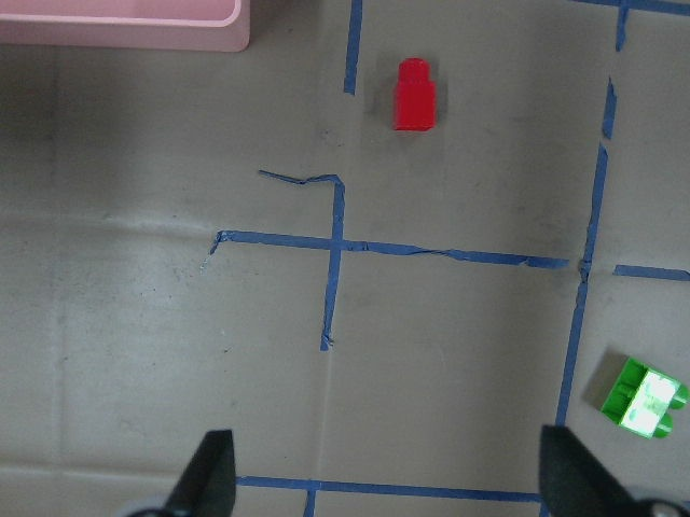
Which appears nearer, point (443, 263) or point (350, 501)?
point (443, 263)

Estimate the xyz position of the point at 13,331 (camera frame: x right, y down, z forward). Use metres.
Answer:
(-0.308, 0.067, 0.461)

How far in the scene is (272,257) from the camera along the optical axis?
18.17 inches

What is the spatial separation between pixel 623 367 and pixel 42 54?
1.989ft

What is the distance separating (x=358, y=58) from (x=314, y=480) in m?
0.402

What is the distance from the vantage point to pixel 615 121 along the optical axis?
0.458m

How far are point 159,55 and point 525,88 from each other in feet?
1.062

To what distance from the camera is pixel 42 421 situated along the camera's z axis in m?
0.474

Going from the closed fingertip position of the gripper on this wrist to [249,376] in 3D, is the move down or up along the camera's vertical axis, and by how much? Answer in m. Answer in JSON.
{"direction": "down", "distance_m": 0.055}

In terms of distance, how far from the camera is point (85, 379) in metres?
0.470

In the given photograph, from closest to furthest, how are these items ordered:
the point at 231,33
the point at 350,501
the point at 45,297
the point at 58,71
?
the point at 231,33 → the point at 58,71 → the point at 45,297 → the point at 350,501

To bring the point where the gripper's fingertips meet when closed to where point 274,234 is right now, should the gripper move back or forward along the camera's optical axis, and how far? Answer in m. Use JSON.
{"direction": "forward", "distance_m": 0.298}

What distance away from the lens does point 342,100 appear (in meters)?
0.444

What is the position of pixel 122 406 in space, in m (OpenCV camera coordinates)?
(-0.214, 0.141, 0.476)

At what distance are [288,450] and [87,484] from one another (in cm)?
19.8

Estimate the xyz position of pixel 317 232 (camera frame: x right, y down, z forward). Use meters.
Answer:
(-0.027, -0.024, 0.460)

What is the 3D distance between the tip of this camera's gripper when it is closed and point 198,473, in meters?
0.062

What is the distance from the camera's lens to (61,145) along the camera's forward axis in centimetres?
43.9

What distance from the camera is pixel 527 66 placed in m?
0.447

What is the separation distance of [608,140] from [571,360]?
0.692ft

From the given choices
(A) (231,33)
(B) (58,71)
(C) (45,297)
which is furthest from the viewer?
(C) (45,297)

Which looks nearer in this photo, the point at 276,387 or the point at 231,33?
the point at 231,33

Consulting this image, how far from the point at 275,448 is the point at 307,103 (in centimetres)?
32.7

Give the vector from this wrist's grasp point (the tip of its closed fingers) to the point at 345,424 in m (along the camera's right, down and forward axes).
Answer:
(-0.013, 0.104, 0.328)

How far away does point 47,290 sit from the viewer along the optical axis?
0.457 m

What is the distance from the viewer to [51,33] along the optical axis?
1.205 feet
